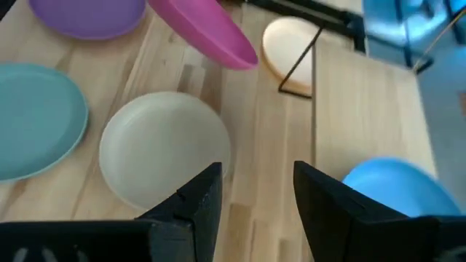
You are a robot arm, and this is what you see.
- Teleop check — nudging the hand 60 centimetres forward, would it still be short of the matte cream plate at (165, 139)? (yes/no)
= no
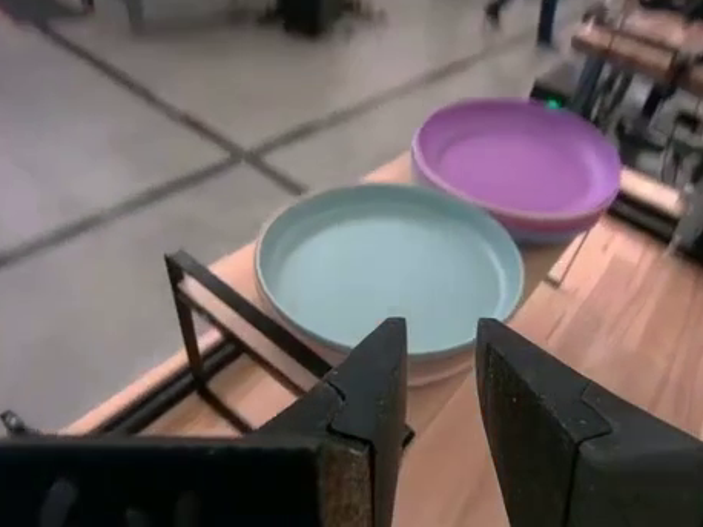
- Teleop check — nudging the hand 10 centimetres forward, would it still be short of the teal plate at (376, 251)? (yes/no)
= yes
